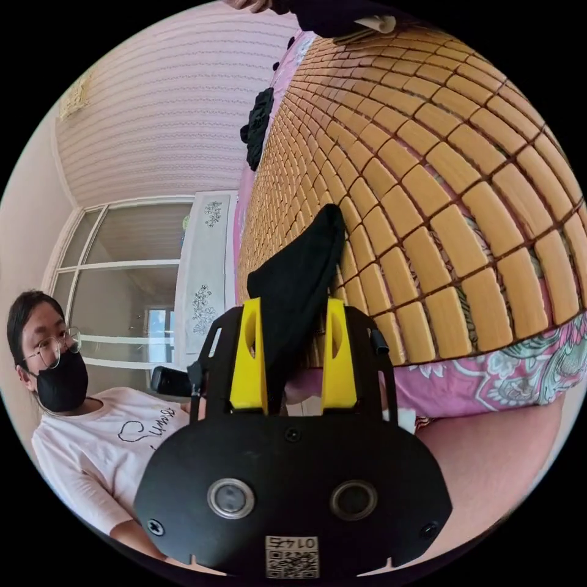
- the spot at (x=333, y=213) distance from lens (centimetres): 14
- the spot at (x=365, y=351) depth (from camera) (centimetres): 8
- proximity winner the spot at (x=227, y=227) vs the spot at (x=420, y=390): spot at (x=420, y=390)
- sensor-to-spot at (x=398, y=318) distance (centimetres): 9
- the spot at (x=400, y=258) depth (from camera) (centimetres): 9
